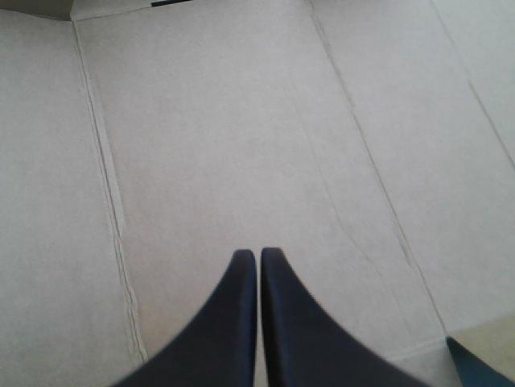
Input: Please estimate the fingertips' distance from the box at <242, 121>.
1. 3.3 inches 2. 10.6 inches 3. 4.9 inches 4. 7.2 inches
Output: 4
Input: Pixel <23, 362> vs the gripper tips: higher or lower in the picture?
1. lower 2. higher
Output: 1
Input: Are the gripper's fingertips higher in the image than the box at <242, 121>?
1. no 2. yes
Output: 1
